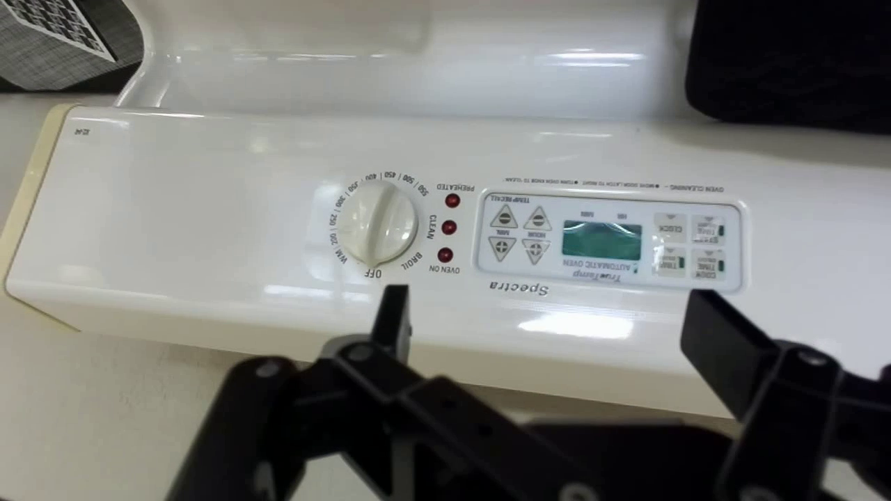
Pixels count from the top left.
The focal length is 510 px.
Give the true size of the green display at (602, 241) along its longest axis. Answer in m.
around 0.043 m
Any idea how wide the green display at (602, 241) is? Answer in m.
around 0.021 m
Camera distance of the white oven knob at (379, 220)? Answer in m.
around 0.305 m
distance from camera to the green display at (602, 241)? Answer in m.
around 0.295 m
